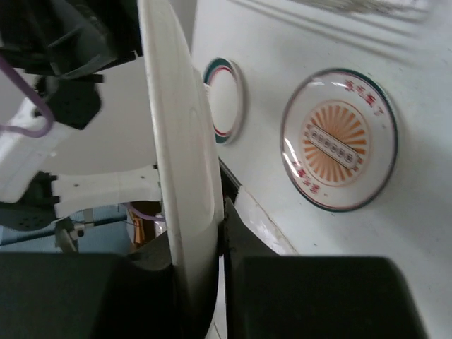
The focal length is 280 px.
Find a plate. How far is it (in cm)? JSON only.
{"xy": [340, 141], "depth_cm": 34.8}
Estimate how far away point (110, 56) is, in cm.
16.2
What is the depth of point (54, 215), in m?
0.465
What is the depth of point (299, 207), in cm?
44.0
